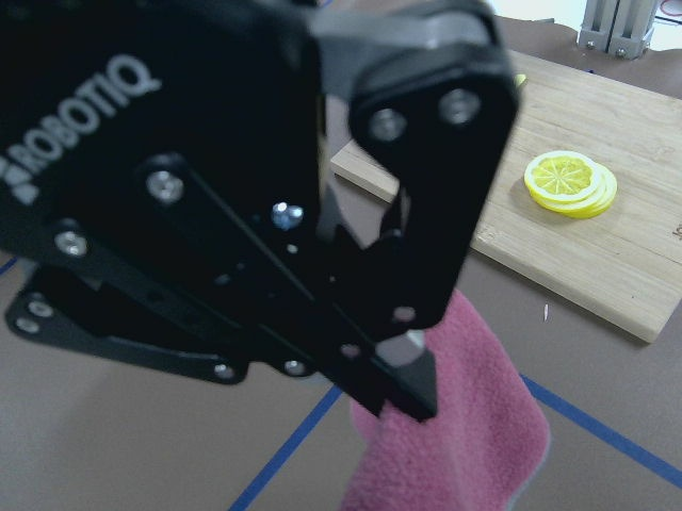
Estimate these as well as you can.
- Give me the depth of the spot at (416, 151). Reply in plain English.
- I'd estimate 7.5 centimeters.
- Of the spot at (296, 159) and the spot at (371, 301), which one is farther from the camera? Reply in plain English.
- I think the spot at (371, 301).
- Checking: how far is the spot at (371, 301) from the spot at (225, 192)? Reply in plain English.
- Straight line: 4.1 centimeters.
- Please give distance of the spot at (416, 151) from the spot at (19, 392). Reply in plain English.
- Best guess: 50.9 centimeters.
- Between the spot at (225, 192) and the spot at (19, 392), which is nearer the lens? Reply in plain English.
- The spot at (225, 192), it seems.
